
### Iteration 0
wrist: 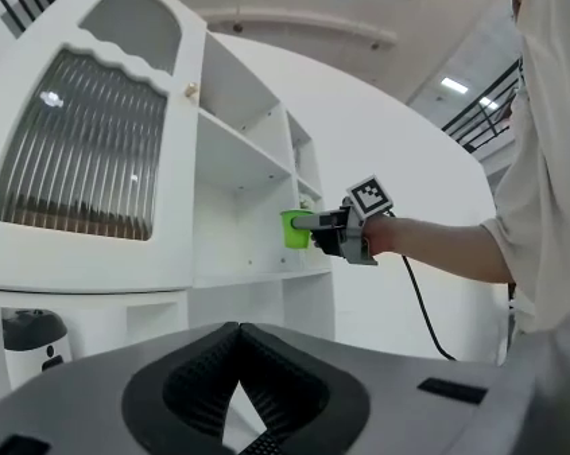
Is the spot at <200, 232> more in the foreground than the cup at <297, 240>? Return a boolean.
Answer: false
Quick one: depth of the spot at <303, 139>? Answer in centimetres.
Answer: about 96.1 cm
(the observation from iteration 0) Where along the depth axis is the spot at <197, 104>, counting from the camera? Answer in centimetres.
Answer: about 30.7 cm
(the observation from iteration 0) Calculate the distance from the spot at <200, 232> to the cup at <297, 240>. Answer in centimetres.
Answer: about 32.2 cm

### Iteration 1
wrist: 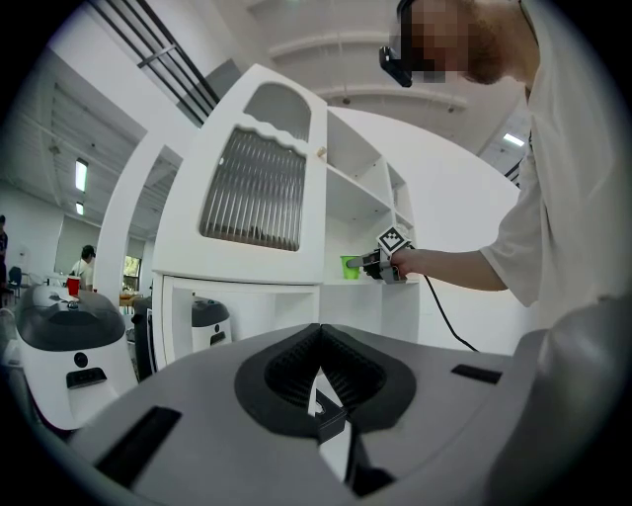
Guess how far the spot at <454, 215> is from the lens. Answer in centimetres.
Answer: about 89.0 cm
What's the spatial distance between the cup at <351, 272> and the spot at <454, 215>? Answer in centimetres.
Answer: about 109.1 cm
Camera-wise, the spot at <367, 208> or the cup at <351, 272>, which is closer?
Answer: the cup at <351, 272>
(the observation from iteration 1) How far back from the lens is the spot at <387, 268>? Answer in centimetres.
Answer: about 39.3 cm
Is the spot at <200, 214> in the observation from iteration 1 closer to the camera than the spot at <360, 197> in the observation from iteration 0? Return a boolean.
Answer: true
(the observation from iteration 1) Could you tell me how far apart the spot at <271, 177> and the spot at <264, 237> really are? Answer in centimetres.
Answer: about 13.0 cm
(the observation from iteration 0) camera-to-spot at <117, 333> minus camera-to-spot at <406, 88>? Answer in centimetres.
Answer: about -319.0 cm
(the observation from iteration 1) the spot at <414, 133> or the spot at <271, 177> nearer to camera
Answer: the spot at <271, 177>
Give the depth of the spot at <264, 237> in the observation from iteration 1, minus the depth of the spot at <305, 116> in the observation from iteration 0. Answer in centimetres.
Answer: -95.8 cm
